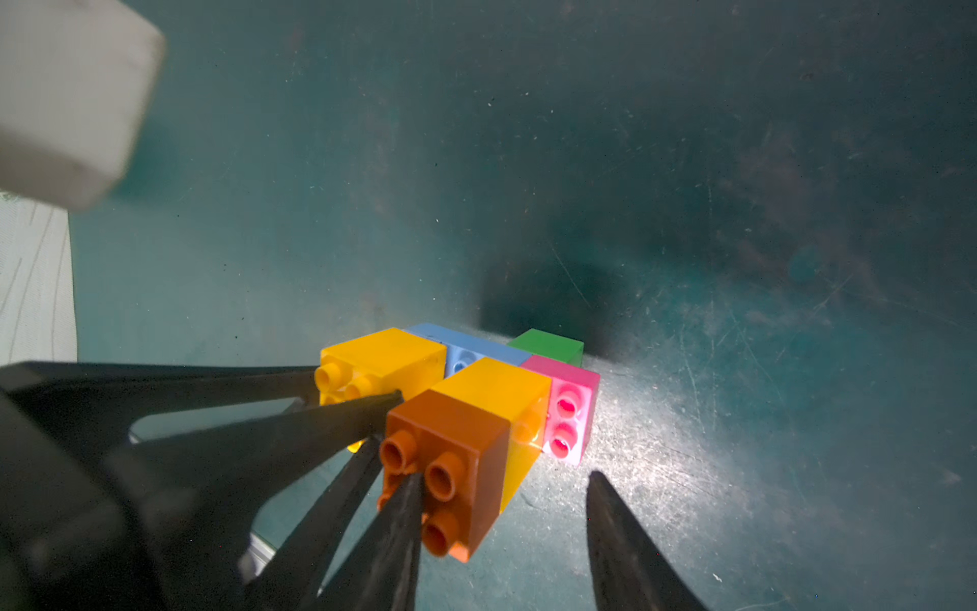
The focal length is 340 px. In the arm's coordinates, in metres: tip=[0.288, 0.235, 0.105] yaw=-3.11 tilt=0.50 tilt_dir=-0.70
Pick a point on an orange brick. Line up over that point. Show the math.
Orange brick: pixel (449, 449)
Going straight down, the gripper lands at: (496, 496)
Error right in the picture ≈ -0.007 m
Error up in the picture ≈ 0.019 m
Picture right, in the arm's axes = (cos(yaw), sin(yaw)) = (cos(-3.11), sin(-3.11)) = (-1.000, -0.032)
Picture up, in the arm's axes = (-sin(yaw), cos(yaw)) = (0.032, -1.000)
Move = error right × picture right + error up × picture up = -0.007 × (-1.000, -0.032) + 0.019 × (0.032, -1.000) = (0.008, -0.019) m
Goal = tip + move = (0.288, 0.235) + (0.008, -0.019) = (0.296, 0.216) m
Distance to move = √(0.008² + (-0.019)²) = 0.021 m
Lined up before moving (within 0.02 m)? 0.021 ≥ 0.02, so no
